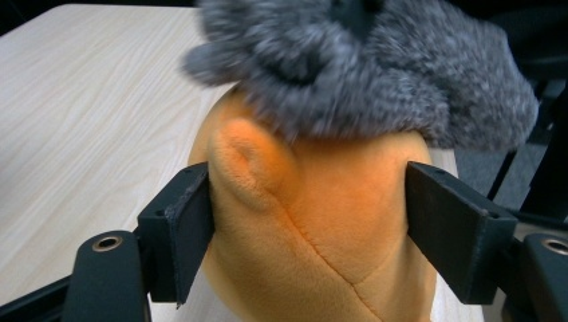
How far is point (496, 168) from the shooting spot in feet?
3.32

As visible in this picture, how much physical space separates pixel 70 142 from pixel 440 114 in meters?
0.30

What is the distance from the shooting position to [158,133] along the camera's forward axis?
265 mm

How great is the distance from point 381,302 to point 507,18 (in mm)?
319

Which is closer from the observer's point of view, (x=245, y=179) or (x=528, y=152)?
(x=245, y=179)

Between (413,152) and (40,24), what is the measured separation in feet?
1.92

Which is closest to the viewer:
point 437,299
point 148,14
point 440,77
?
point 440,77

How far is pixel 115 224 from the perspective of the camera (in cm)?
20.6

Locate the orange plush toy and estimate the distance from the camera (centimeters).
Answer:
(322, 222), 8.4 centimeters

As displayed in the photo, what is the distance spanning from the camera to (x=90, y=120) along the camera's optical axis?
0.933 ft

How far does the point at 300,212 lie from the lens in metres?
0.08

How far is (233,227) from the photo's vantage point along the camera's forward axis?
87 mm

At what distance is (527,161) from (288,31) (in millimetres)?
1278

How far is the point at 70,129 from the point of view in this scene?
10.92 inches

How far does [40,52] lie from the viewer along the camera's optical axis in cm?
38.4

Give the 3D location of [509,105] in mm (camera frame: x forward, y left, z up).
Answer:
(120, -94, 23)

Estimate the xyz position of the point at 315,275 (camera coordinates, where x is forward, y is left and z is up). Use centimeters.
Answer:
(8.3, -0.9, -3.3)

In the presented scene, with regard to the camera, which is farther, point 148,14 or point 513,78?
point 148,14
